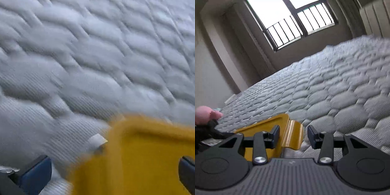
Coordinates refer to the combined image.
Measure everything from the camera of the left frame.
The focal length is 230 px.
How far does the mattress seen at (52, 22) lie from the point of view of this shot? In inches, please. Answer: Estimated at 12.6 in.
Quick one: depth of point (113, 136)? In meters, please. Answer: It's about 0.150 m away.
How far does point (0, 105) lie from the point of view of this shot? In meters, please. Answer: I'd estimate 0.211 m.
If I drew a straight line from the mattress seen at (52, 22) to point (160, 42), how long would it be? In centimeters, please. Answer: Close to 20.5 cm.
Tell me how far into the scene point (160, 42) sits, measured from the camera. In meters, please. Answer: About 0.411 m from the camera.
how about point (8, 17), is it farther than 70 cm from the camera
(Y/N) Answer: N
